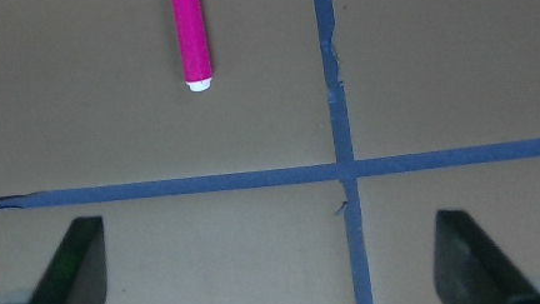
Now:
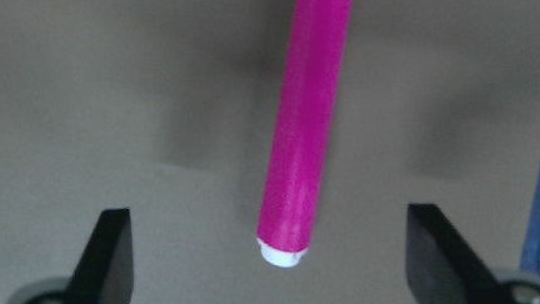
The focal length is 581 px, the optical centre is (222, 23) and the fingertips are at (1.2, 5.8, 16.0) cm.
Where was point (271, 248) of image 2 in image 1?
[193, 82]
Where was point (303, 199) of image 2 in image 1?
[202, 50]
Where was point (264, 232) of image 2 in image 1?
[188, 75]
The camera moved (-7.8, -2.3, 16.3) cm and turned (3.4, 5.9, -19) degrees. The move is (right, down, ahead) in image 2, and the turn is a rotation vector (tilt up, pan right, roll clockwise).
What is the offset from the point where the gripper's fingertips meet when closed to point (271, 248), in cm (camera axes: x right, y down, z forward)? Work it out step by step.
Same point in image 1: (193, 82)
Lens distortion: small
Without the rotation = (193, 82) rotated by (-3.4, -5.9, 19) degrees = (109, 95)
Shift in x = 109 - 271 = -162 px
Pixels from centre = 109 - 222 = -113 px
Depth = (focal length * move right - pixels from centre * move ahead) / shift = (581 * (-7.8) - (-113) * 16.3) / (-162) = (-4531.8 - (-1841.9)) / (-162) = -2689.9 / (-162) = 16.6 cm
Right of the camera = (x - centre x) * depth / focal length = (271 - 222) * 16.6 / 581 = 1.4 cm
Down from the camera = (y - centre y) * depth / focal length = (248 - 23) * 16.6 / 581 = 6.4 cm
From the fingertips = (right, down, depth) - fingertips = (1.4, 6.4, 16.6) - (1.2, 5.8, 16.0) = (0.2, 0.6, 0.6) cm
Between the fingers? yes
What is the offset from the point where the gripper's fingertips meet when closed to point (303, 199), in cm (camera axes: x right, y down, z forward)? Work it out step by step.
Same point in image 1: (202, 50)
Lens distortion: small
Without the rotation = (202, 50) rotated by (-3.4, -5.9, 19) degrees = (129, 66)
Shift in x = 129 - 303 = -174 px
Pixels from centre = 129 - 222 = -93 px
Depth = (focal length * move right - pixels from centre * move ahead) / shift = (581 * (-7.8) - (-93) * 16.3) / (-174) = (-4531.8 - (-1515.9)) / (-174) = -3015.9 / (-174) = 17.3 cm
Right of the camera = (x - centre x) * depth / focal length = (303 - 222) * 17.3 / 581 = 2.4 cm
Down from the camera = (y - centre y) * depth / focal length = (199 - 23) * 17.3 / 581 = 5.2 cm
From the fingertips = (right, down, depth) - fingertips = (2.4, 5.2, 17.3) - (1.2, 5.8, 16.0) = (1.2, -0.6, 1.3) cm
Between the fingers? maybe
